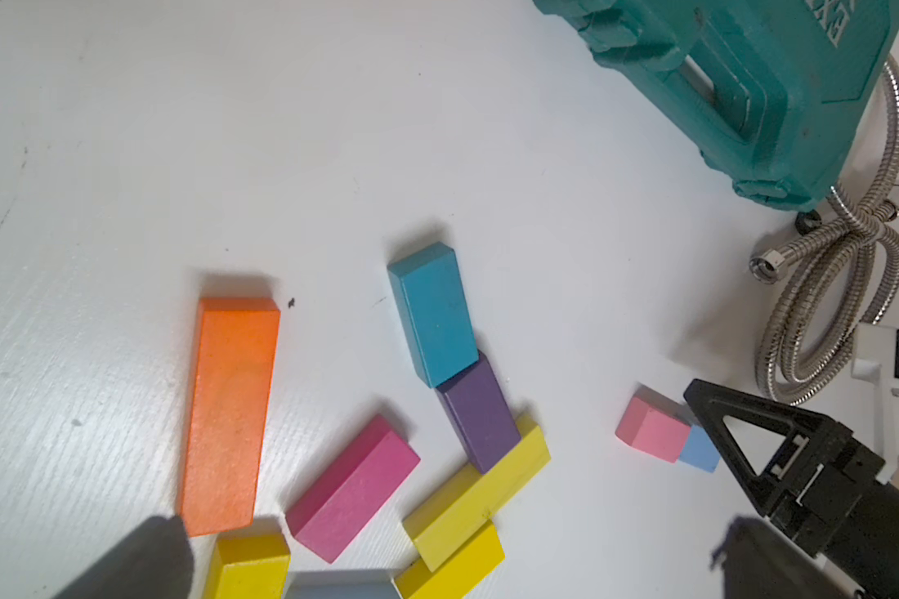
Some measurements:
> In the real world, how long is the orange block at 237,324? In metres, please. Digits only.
0.092
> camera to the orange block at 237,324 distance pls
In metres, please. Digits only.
0.207
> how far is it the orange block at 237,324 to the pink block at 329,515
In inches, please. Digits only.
4.0
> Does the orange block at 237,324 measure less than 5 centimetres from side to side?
Yes
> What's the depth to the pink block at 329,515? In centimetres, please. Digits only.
25.1
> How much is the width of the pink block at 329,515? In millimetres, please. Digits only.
31
